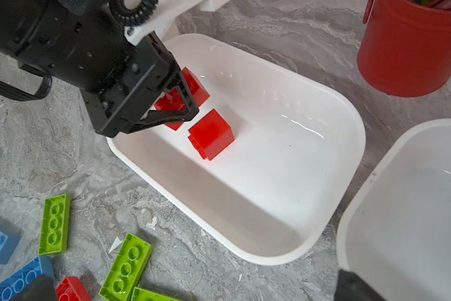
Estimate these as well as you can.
**Question:** Is the green brick near <134, 252> close enough for the gripper's fingertips, given they can travel 50 cm at most?
A. Yes
B. No
**Answer:** A

**Question:** What horizontal direction, left or right, takes the lime green lego near <56, 206> to the green brick near <134, 252> in this picture?
A. left
B. right
**Answer:** B

**Question:** With the lime green lego near <56, 206> as the fixed target, is the green brick near <134, 252> moved down or up in the image?
A. up
B. down
**Answer:** A

